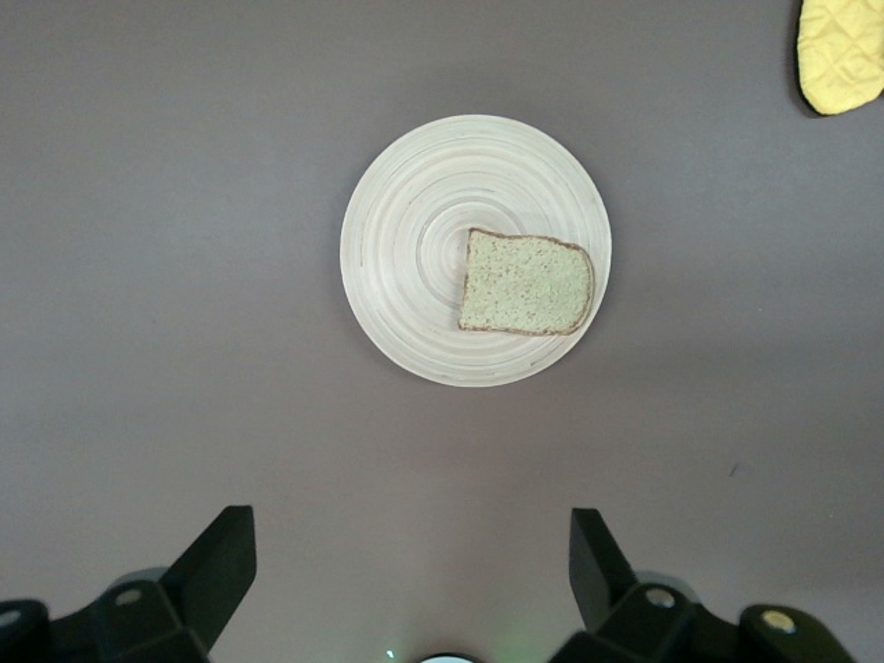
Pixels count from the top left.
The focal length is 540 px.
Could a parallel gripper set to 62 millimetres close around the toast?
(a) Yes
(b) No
b

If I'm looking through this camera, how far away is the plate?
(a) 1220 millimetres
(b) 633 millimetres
b

